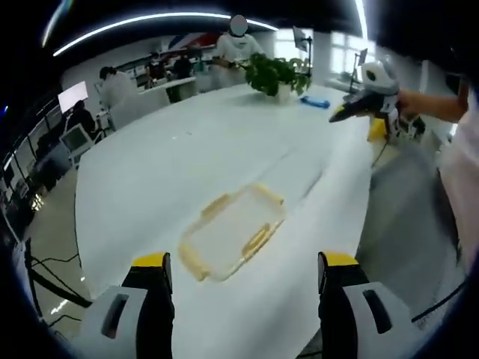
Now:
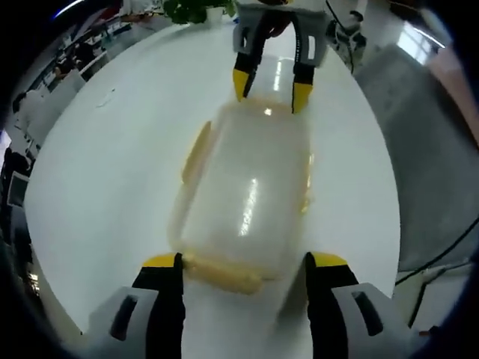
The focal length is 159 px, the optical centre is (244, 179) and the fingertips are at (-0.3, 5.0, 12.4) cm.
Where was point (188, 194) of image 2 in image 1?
[200, 223]
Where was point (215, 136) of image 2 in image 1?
[231, 200]
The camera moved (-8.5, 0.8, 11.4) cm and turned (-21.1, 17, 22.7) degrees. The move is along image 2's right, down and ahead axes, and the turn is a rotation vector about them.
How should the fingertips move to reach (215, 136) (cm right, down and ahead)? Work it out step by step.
Match in image 1: (231, 200)
Lens distortion: small
Corrected for the turn = (231, 200) rotated by (21.1, -17, -22.7) degrees = (179, 155)
Shift in x = 179 - 215 = -36 px
Pixels from centre = 179 - 244 = -65 px
Depth = (focal length × move right - pixels from centre × move ahead) / shift = (159 × (-8.5) - (-65) × 11.4) / (-36) = (-1351.5 - (-741)) / (-36) = -610.5 / (-36) = 17.0 cm
Right of the camera ≈ -3.1 cm
Down from the camera ≈ -4.8 cm
Offset = (right, down, depth) - fingertips = (-3.1, -4.8, 17.0) - (-0.3, 5.0, 12.4) = (-2.8, -9.8, 4.6) cm
Between the fingers? no
